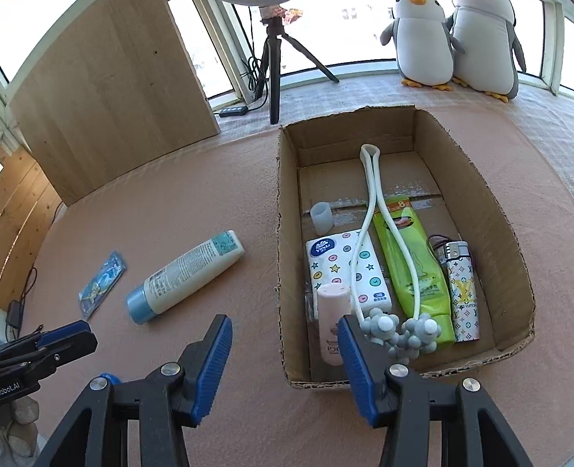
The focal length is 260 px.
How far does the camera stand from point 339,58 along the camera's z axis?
0.468 meters

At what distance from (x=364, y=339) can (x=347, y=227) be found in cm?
15.9

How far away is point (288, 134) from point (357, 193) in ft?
0.334

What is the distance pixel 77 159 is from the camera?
17.92 inches

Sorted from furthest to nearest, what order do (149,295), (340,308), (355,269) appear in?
(149,295) > (355,269) > (340,308)

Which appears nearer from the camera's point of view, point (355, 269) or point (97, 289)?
point (355, 269)

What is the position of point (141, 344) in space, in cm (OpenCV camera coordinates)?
(-16.0, 11.8, 22.8)

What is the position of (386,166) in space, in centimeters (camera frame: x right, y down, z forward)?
(11.5, -7.9, 27.3)

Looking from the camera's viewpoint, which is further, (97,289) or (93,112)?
(93,112)

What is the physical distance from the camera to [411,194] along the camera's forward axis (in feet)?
0.785

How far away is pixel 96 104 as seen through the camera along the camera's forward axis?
1.226ft

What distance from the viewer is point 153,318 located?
24.4 centimetres

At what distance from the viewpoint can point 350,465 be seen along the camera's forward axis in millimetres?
122

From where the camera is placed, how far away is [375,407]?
5.9 cm

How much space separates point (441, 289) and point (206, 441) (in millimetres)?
227

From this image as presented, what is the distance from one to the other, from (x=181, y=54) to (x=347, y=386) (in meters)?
0.498

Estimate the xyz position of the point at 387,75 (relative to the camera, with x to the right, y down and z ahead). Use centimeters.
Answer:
(21.8, -34.9, 44.9)

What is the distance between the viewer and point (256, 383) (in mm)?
180

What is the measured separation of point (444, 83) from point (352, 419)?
0.557 meters

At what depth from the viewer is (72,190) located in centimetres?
51.5

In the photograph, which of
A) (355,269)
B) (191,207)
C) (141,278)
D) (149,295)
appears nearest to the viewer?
(355,269)

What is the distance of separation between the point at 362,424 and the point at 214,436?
0.400ft

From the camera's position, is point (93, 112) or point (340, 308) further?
point (93, 112)
